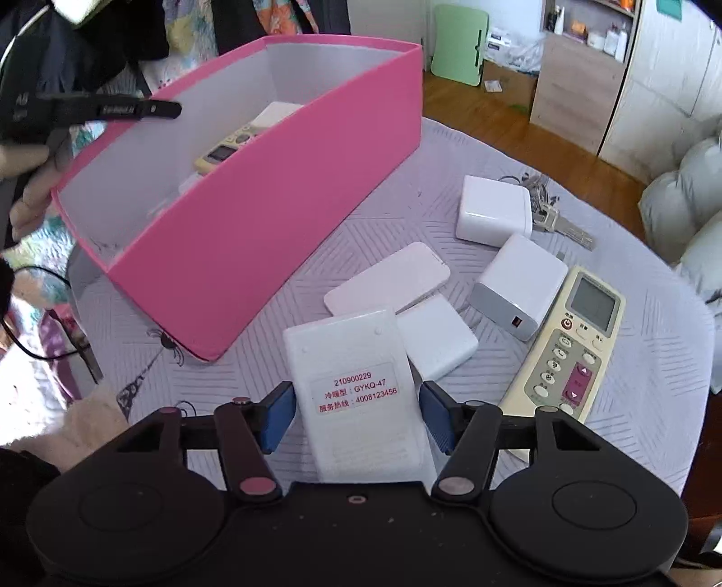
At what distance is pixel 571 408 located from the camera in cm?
15.5

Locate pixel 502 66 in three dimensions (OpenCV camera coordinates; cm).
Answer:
(83.9, -144.5, 145.1)

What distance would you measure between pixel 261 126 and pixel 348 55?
0.117 metres

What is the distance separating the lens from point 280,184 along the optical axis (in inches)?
6.94

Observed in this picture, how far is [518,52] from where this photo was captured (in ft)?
4.317

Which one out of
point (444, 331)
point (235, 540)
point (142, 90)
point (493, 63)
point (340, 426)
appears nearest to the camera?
point (235, 540)

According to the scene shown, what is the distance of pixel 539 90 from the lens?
1.341 meters

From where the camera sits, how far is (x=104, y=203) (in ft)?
0.790

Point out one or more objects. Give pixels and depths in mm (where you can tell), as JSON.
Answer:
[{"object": "white remote", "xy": [361, 398]}, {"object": "pink box", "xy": [270, 217], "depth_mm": 184}, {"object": "grey patterned tablecloth", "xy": [631, 384], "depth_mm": 168}]

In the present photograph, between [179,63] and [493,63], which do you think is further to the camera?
[493,63]

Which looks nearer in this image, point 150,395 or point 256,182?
point 256,182

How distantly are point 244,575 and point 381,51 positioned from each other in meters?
0.329

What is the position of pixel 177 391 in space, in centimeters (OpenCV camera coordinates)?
(-11.7, 5.1, 18.9)

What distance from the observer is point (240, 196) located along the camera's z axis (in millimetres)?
157

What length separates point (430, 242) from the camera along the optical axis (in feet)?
0.769

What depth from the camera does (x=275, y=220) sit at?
0.617 feet

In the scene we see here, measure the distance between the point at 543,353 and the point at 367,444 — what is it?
120mm

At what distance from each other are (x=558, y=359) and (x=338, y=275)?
151mm
